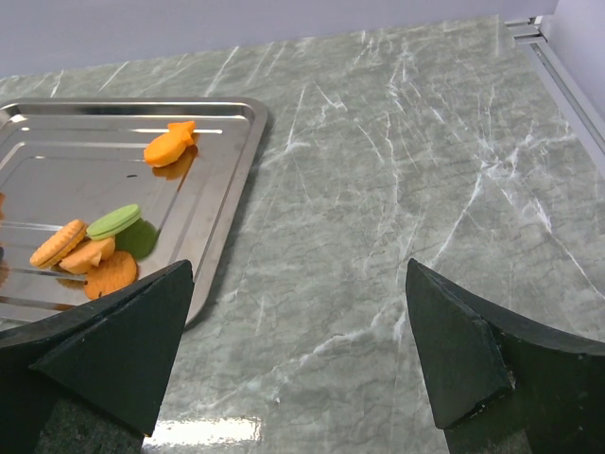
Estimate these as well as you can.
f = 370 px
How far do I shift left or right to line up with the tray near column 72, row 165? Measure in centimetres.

24.1cm to the left

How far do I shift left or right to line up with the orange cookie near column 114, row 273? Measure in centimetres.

14.5cm to the left

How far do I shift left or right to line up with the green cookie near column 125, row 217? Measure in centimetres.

14.2cm to the left

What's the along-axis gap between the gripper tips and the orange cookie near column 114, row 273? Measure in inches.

roughly 2.8in

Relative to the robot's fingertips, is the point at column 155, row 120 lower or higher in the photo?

higher

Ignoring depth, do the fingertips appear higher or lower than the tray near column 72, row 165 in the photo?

lower

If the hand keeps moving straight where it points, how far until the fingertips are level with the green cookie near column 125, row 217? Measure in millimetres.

roughly 111mm

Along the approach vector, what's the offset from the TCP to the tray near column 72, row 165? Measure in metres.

roughly 0.207m

